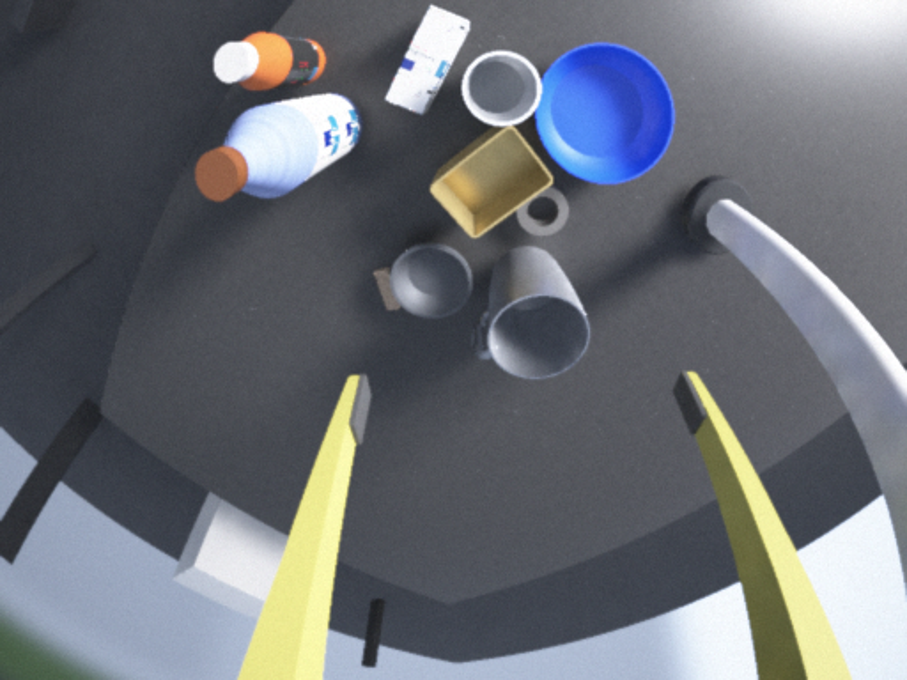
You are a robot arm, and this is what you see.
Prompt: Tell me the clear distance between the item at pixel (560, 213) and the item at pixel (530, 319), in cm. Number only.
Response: 1.8

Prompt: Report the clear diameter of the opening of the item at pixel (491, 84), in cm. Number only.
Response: 5.4

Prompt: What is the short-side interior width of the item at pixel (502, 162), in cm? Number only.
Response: 5.9

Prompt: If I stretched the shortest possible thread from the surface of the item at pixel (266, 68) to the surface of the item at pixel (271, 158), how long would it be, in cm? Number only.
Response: 1.7

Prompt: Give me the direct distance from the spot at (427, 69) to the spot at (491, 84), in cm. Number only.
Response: 7.0

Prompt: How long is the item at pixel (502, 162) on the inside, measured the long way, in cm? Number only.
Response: 8.7

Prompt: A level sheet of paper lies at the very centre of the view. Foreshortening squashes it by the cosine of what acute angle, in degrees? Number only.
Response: 36

